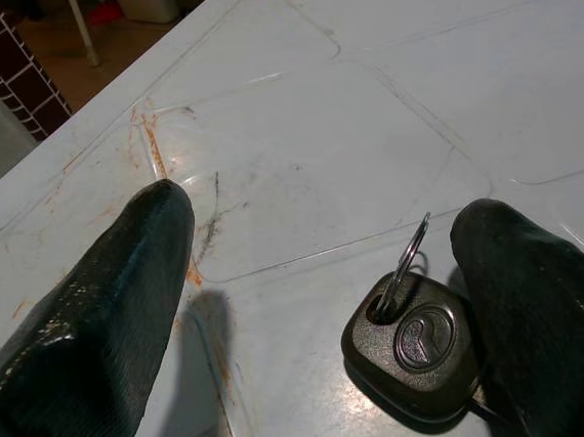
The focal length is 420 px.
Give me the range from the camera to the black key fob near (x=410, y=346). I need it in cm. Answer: 9.8 cm
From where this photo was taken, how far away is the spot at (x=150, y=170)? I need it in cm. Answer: 16.6 cm
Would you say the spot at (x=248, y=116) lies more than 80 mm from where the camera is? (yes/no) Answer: yes
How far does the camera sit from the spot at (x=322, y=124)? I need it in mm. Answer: 168 mm
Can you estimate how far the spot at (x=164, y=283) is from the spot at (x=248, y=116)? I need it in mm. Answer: 113 mm
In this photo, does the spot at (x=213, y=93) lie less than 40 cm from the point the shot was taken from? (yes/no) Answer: yes
